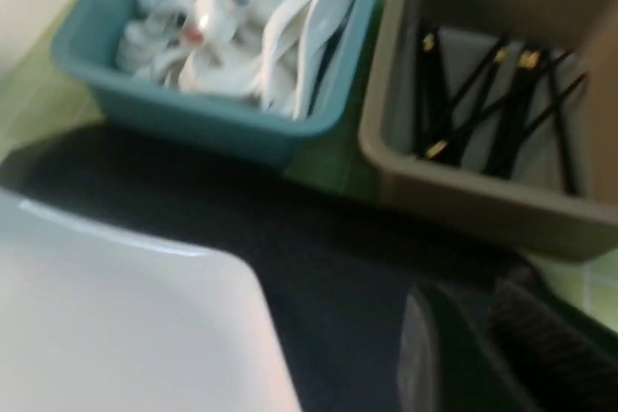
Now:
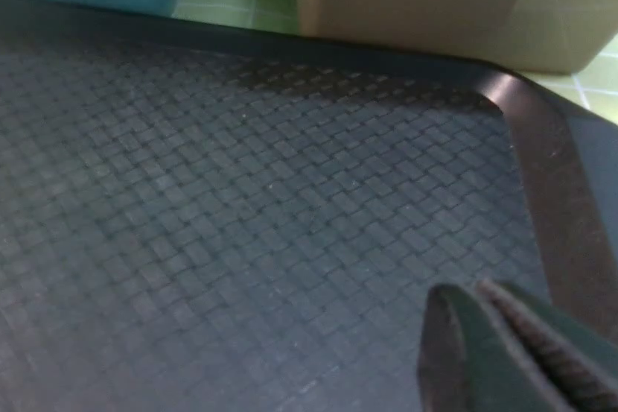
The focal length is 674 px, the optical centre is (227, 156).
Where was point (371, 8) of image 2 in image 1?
[429, 206]
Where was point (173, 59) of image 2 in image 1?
[284, 212]
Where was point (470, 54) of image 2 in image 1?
[503, 239]
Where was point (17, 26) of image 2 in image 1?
[180, 169]
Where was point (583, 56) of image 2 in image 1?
[592, 253]
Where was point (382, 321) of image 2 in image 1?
out of view
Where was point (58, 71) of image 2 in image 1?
[205, 215]
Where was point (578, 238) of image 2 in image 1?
out of view
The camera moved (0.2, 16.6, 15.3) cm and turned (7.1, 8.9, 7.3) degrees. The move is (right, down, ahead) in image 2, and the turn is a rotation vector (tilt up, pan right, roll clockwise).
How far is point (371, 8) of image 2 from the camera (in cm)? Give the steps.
Match in image 1: (429, 206)
Lens distortion: small
Corrected for the turn = (429, 206) rotated by (-7.1, -8.9, -7.3) degrees = (331, 269)
Shift in y = 269 - 8 = 261 px
Pixels from centre = 269 - 156 = 113 px
Depth = (focal length × move down - pixels from centre × move ahead) / shift = (674 × 16.6 - 113 × 15.3) / 261 = (11188.4 - 1728.9) / 261 = 9459.5 / 261 = 36.2 cm
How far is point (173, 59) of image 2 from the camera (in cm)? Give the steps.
Match in image 1: (284, 212)
Lens distortion: small
Corrected for the turn = (284, 212) rotated by (-7.1, -8.9, -7.3) degrees = (191, 296)
Shift in y = 296 - 59 = 237 px
Pixels from centre = 296 - 156 = 140 px
Depth = (focal length × move down - pixels from centre × move ahead) / shift = (674 × 16.6 - 140 × 15.3) / 237 = (11188.4 - 2142) / 237 = 9046.4 / 237 = 38.2 cm
